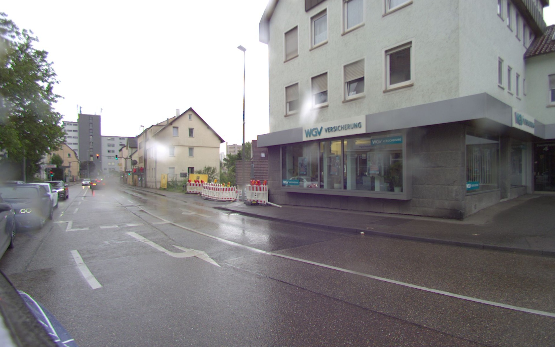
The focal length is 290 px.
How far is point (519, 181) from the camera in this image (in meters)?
14.6

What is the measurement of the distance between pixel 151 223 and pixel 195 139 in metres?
34.4

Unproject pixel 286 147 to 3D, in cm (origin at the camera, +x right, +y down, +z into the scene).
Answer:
(70, -124, 1503)

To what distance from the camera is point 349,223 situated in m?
9.40

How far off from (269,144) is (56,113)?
66.1 feet

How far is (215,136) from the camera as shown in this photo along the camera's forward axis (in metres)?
45.2

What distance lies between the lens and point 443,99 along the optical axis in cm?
861

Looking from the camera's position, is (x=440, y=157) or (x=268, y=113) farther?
(x=268, y=113)

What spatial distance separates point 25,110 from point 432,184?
94.1 feet

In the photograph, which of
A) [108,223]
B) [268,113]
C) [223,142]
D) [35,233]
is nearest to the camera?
[35,233]

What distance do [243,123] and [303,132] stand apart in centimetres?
707

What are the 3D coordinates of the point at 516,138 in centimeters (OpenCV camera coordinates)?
(1256, -172, 1487)

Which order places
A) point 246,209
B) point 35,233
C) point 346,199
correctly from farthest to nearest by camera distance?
point 246,209 → point 346,199 → point 35,233

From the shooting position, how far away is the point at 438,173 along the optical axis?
922cm

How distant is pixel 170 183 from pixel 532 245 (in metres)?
38.9

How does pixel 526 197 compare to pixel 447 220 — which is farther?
pixel 526 197

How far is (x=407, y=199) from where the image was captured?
9.71 meters

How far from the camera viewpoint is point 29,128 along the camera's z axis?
23113 mm

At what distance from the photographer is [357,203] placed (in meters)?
11.6

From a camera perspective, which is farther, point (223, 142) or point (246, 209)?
point (223, 142)

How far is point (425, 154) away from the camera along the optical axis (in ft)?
31.3

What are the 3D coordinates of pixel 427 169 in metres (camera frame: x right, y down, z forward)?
(5.07, -0.11, 9.51)

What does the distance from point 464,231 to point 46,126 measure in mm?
32203
